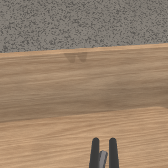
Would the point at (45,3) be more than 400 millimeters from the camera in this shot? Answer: nope
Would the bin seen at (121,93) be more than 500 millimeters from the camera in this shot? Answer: nope
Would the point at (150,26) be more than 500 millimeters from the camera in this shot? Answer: nope
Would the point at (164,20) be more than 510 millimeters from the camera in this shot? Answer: nope
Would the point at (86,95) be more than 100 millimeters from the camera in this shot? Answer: yep
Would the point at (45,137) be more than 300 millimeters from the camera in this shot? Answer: nope
